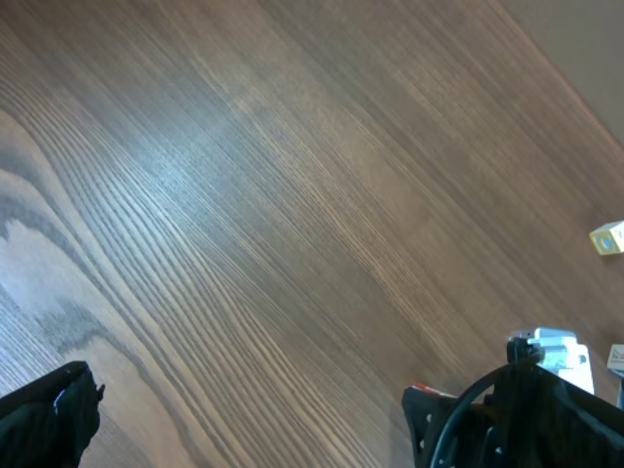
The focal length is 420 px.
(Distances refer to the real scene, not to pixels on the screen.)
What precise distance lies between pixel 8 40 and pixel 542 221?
0.608m

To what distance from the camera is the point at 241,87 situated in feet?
1.475

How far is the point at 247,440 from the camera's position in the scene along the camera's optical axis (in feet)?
1.271

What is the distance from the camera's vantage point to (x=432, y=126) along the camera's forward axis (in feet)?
1.630

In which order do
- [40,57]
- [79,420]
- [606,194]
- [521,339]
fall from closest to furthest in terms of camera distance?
[79,420]
[521,339]
[40,57]
[606,194]

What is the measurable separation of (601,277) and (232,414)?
0.457 m

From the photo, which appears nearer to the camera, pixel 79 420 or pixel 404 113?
pixel 79 420

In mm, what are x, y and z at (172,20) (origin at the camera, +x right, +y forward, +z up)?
(-150, 445, 229)

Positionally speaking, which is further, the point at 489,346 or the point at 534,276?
the point at 534,276

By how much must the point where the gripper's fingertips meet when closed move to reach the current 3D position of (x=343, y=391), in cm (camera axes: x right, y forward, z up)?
(3.4, 32.1, -12.2)

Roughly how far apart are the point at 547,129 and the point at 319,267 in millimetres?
350

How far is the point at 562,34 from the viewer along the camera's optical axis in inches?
22.48

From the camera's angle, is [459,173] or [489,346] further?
[459,173]

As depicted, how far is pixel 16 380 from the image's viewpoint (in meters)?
0.353

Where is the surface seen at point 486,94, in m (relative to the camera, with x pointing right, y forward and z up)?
(0.216, 0.525, 0.173)

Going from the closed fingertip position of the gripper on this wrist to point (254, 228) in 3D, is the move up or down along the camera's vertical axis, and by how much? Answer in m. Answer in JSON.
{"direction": "up", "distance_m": 0.040}

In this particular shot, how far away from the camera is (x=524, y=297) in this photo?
19.04 inches

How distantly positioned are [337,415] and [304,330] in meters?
0.087

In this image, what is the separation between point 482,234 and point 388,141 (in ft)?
0.500

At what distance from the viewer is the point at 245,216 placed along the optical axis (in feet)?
1.393

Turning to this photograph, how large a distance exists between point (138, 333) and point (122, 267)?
2.49 inches

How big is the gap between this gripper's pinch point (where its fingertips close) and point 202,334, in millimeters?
322

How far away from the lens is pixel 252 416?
392 mm

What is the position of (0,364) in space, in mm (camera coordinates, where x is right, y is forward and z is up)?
(-268, 352, -112)

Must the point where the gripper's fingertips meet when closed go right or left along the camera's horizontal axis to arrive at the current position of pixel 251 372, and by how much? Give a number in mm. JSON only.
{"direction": "left", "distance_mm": 54}

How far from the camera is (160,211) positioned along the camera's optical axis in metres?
0.406

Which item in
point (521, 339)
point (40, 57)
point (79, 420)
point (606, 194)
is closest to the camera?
point (79, 420)
